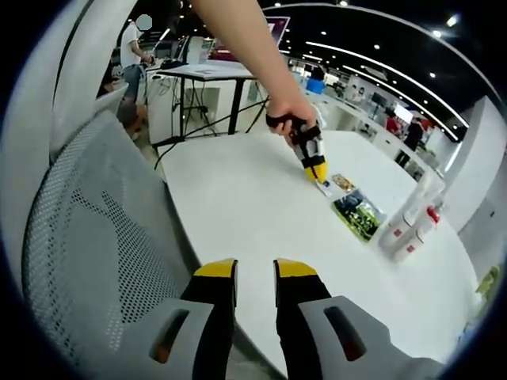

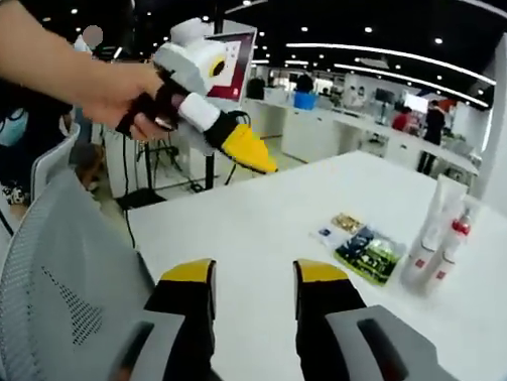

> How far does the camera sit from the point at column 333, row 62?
193.0in.
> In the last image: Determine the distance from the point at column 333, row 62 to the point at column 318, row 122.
148.1in.
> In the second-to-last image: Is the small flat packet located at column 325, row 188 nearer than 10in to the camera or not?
No.
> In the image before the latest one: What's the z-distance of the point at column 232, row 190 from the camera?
11.7in.
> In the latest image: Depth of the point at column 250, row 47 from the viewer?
19.6in.
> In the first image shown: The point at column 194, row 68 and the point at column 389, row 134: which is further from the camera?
The point at column 389, row 134.
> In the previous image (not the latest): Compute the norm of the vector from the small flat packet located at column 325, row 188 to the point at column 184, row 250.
12.4in.
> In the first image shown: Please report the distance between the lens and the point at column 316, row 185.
14.4in.
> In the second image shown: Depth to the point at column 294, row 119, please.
112.5in.
